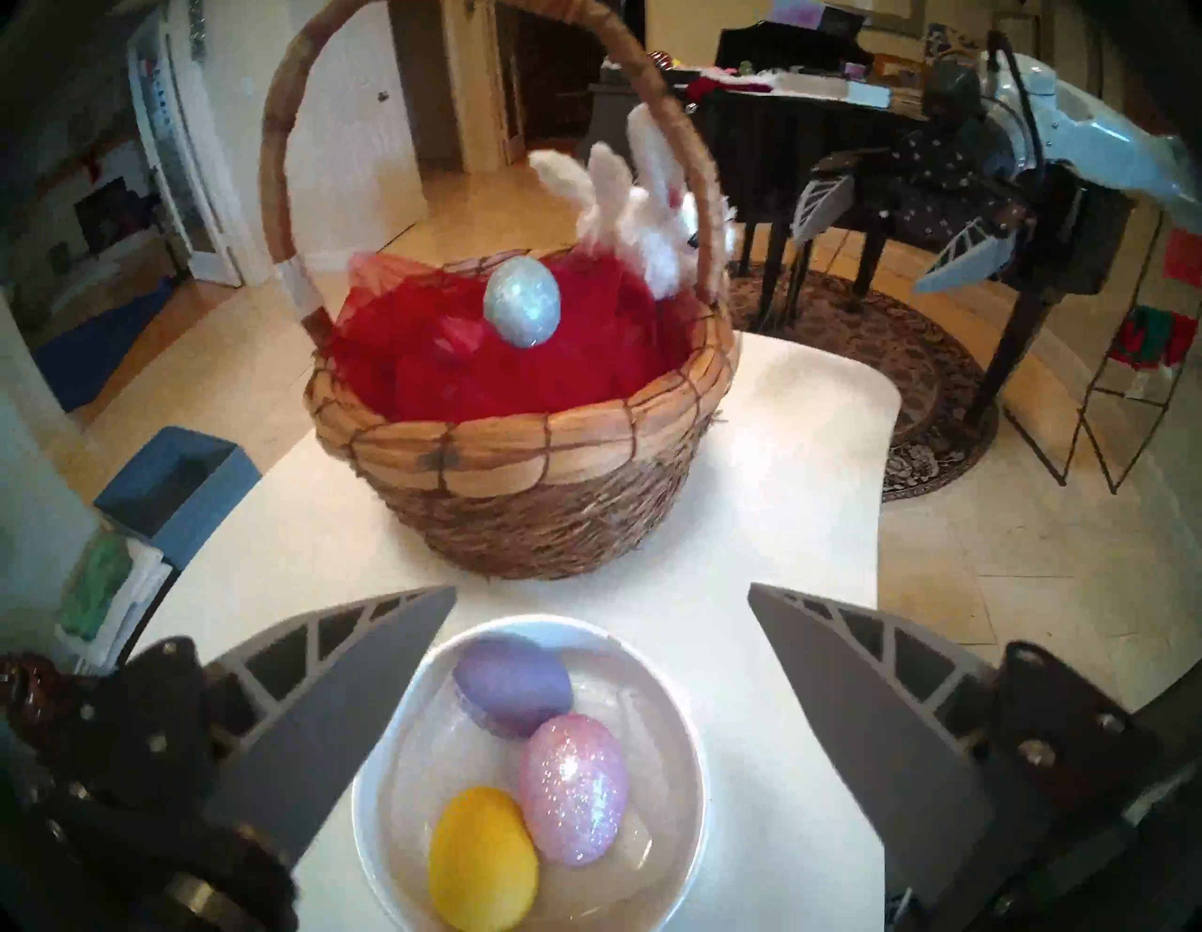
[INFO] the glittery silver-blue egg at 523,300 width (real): 4.3 centimetres
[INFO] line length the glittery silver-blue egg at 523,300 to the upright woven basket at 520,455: 9.3 centimetres
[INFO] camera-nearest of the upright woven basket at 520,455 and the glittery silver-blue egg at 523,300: the upright woven basket
